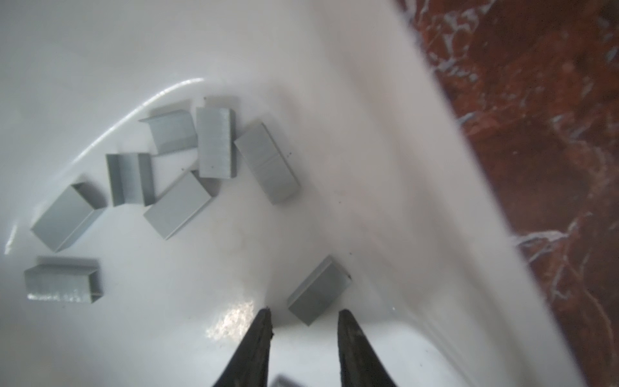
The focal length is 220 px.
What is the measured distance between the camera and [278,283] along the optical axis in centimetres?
9.6

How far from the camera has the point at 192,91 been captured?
3.12 inches

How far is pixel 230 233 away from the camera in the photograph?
92mm

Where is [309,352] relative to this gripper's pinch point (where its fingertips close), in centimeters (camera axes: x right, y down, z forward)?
(0.5, 1.8, 0.8)

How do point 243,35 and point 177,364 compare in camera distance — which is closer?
point 243,35

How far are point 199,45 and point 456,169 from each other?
0.11m

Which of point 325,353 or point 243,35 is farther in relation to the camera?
point 325,353

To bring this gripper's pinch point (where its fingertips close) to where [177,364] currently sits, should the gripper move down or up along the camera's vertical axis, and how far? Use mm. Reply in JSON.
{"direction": "down", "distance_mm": 26}

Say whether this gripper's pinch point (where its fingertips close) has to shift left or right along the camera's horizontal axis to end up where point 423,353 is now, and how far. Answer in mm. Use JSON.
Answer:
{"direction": "right", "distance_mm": 57}

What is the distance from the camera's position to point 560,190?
3.61 inches

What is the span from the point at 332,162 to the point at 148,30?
80 millimetres

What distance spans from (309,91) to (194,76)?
0.138 feet

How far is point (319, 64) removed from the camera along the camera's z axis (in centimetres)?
8.1

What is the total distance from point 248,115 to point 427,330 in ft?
0.38

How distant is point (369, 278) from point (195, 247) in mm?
76

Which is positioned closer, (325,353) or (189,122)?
(189,122)

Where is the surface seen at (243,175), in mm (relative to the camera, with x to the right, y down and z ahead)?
(-23, -7, 86)

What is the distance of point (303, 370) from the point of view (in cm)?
10.4

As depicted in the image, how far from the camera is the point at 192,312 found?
10.0 centimetres

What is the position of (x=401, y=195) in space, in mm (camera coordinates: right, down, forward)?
(41, 0, 90)

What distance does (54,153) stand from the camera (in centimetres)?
8.1

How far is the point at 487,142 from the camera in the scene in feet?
0.29

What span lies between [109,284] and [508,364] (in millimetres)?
188

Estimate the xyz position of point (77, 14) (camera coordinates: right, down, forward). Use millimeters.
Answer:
(-79, -60, 77)

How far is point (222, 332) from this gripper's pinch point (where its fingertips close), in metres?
0.04
